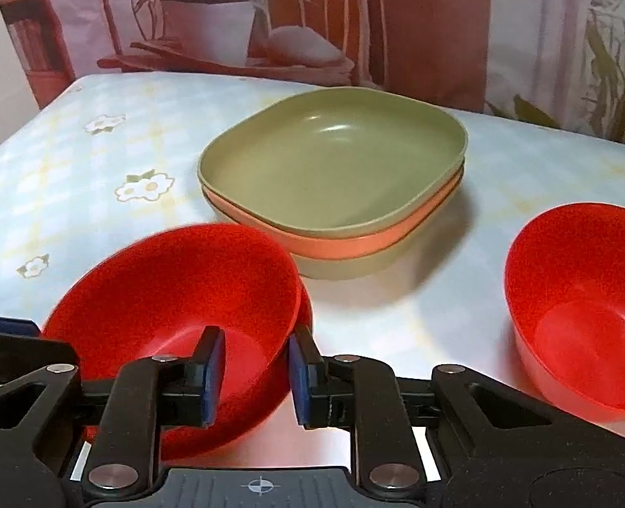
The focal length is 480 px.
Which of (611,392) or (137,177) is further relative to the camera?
(137,177)

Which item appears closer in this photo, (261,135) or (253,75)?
(261,135)

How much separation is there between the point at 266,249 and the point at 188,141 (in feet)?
0.791

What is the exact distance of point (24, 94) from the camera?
3.027 feet

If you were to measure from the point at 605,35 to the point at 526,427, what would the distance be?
0.425m

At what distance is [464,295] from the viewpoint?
10.05 inches

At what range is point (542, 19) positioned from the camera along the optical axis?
0.368 meters

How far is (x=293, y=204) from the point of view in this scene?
1.002 feet

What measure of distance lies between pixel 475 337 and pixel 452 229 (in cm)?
8.0

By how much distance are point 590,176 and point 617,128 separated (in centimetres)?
14.3

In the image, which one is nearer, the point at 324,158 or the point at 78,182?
the point at 324,158

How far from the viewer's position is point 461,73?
45.3 centimetres

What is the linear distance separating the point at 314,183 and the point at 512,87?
26.5 cm

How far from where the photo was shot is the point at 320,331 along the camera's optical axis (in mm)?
250

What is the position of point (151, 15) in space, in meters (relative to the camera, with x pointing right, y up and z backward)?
(-0.212, 0.322, -0.563)

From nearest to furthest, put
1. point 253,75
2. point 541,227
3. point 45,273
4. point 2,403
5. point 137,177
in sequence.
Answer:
1. point 2,403
2. point 541,227
3. point 45,273
4. point 137,177
5. point 253,75

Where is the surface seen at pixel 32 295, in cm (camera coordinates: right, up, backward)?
(-18.5, -3.0, -28.1)

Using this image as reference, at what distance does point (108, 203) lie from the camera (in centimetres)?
34.1

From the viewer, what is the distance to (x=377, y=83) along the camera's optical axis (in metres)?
0.508

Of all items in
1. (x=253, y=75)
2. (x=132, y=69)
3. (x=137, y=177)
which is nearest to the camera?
(x=137, y=177)

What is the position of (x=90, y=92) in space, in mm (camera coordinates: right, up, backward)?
(-261, 190, -500)

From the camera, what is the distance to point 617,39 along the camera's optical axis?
338 millimetres

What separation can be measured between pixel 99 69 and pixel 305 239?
0.641 meters
